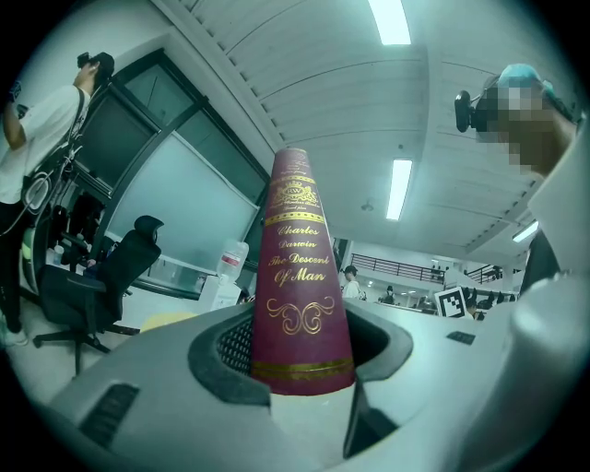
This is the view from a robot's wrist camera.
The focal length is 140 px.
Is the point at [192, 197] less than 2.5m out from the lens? Yes
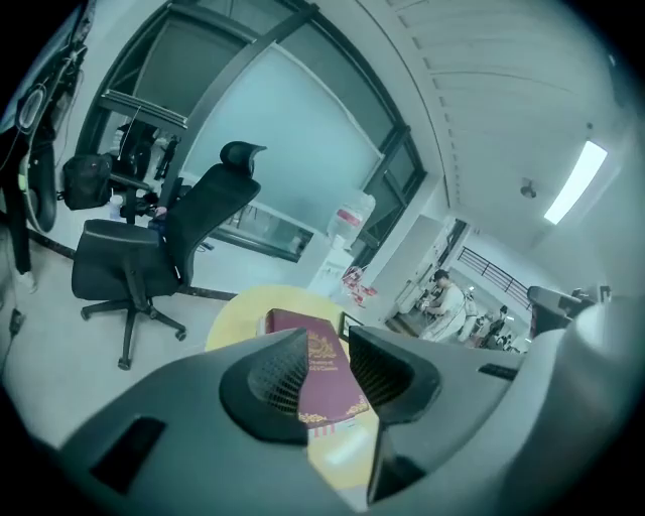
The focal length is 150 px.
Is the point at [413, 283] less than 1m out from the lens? No
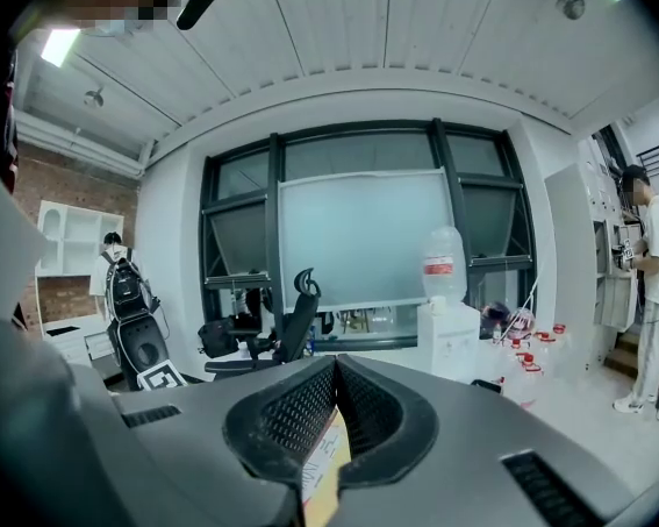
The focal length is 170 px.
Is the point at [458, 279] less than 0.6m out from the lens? No
